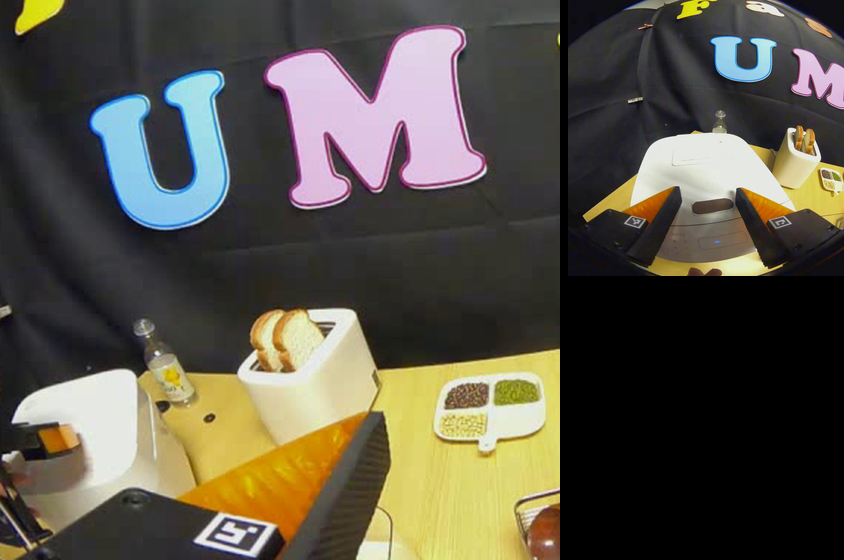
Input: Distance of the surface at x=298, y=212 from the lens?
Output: Close to 34.5 inches.
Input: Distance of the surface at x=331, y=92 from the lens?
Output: Close to 30.2 inches.
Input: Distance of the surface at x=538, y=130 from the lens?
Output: Close to 26.3 inches.
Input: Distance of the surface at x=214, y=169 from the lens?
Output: Close to 35.4 inches.
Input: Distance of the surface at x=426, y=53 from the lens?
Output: Close to 26.9 inches.
